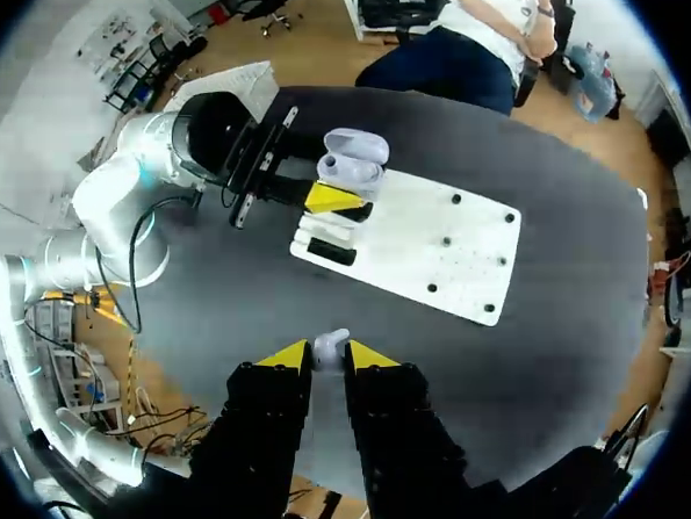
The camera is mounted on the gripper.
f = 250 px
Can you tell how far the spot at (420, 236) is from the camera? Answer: 30.4 cm
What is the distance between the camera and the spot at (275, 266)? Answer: 35.3 cm
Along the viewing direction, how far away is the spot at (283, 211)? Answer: 36.5 cm
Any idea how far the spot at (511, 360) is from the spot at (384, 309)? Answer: 19.2 cm
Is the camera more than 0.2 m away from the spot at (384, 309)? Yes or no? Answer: Yes
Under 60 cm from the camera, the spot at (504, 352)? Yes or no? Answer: Yes
